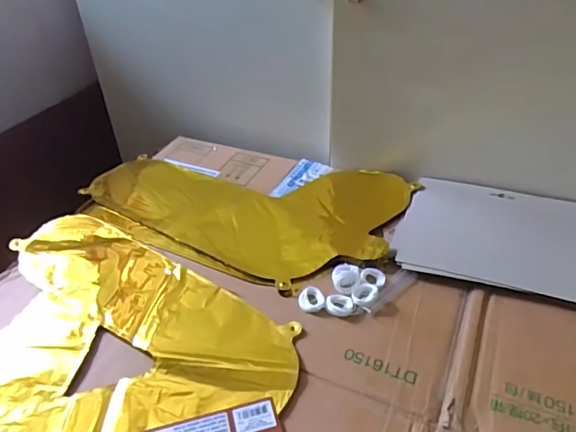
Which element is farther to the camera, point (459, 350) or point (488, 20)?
point (488, 20)

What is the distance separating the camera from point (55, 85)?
1150 mm

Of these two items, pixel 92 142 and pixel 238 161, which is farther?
pixel 92 142

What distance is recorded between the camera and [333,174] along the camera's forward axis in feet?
2.311

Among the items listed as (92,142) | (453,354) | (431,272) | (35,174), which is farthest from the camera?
(92,142)

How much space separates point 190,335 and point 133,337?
54 mm

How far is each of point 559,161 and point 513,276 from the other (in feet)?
1.025

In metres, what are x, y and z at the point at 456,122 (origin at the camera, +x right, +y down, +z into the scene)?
(0.259, -0.144, 0.775)

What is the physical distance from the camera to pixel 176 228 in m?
0.605

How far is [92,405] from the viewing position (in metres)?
0.417

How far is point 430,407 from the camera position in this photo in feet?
1.348

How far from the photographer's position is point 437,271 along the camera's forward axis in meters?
0.531

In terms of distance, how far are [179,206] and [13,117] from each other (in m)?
0.710

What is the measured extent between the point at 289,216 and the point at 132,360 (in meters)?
0.255

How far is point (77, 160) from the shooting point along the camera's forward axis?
119.4 centimetres

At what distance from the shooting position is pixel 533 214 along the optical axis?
59.5cm

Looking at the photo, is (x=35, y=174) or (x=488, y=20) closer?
(x=488, y=20)

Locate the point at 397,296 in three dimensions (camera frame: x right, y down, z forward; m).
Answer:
(0.110, 0.081, 0.504)

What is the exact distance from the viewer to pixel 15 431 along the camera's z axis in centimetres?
39.8

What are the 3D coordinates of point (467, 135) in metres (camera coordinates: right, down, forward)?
(0.275, -0.123, 0.776)

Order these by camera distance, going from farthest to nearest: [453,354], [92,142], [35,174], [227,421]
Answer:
[92,142] → [35,174] → [453,354] → [227,421]

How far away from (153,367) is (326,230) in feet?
0.813

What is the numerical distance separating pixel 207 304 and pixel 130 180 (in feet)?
0.961
